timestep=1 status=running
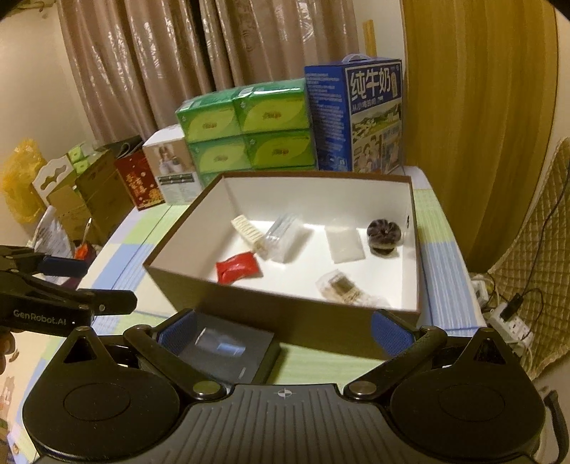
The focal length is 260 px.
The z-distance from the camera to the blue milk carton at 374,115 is 0.463 metres.
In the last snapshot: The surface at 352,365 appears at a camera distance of 0.304 metres.
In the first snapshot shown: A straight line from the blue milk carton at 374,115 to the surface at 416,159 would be 0.224 metres long.
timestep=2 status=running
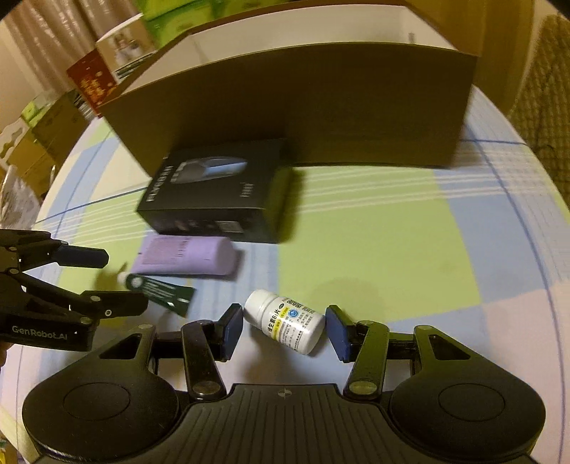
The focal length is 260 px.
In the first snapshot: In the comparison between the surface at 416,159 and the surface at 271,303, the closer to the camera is the surface at 271,303.
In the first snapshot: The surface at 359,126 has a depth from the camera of 0.449 metres.
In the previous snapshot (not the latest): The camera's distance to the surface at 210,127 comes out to 0.481 metres.
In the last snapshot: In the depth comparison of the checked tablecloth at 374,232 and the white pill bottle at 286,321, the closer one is the white pill bottle.
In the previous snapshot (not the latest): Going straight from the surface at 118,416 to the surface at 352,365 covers 0.311 metres.
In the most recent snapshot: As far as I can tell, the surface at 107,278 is 0.232 metres from the camera.
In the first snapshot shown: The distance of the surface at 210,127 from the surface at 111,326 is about 0.425 metres.
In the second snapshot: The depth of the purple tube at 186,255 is 0.190 metres.
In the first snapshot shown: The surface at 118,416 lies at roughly 0.040 metres from the camera.
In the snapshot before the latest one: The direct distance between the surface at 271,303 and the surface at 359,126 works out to 0.367 metres.
